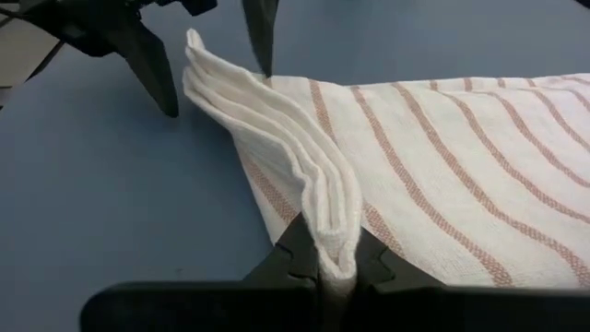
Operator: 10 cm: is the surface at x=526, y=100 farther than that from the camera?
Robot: yep
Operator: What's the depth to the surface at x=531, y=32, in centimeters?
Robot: 35.9 cm
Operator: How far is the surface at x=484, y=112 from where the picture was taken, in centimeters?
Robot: 20.9 cm
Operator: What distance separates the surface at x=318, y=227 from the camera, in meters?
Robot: 0.086 m
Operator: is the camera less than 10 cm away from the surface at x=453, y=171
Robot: nope
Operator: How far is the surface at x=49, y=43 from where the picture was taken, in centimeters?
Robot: 26.7 cm
